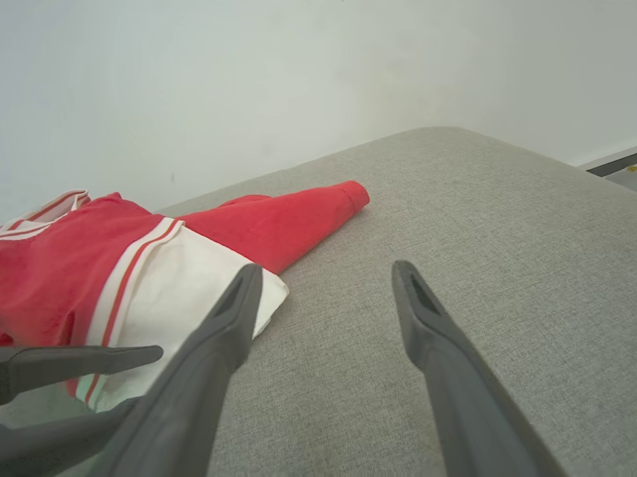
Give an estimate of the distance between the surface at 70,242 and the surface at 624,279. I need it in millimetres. 369 mm
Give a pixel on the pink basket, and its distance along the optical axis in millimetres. This image doesn't seem to have a pink basket in it.
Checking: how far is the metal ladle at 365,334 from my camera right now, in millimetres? I don't see a metal ladle.
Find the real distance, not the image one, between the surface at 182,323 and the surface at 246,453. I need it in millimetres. 96 mm
